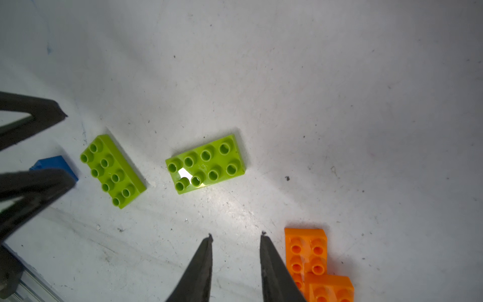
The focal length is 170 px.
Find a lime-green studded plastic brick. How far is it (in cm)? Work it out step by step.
Position in the image: (103, 157)
Edge pixels: (99, 180), (126, 160)
Size in pixels = √((126 − 99)² + (180 − 160)²) = 34 px
Physical size ≈ 3.2 cm
Distance from the camera = focal length × physical size ÷ size in pixels = 170 × 3.2 ÷ 34 = 16.0 cm
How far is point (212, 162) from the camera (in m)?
0.140
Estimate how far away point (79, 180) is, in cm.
18.2
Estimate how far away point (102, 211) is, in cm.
18.4
